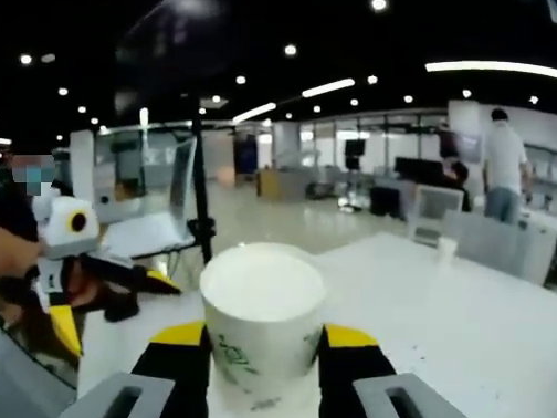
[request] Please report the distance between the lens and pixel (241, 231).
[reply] 3.63 m
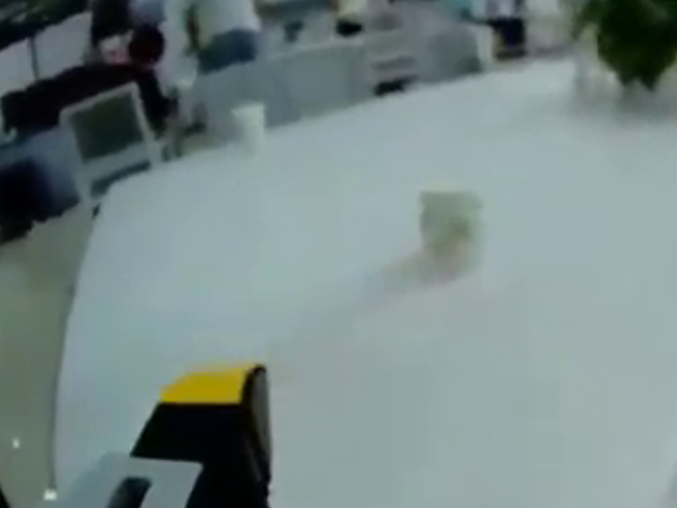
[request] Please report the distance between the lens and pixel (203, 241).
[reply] 0.60 m
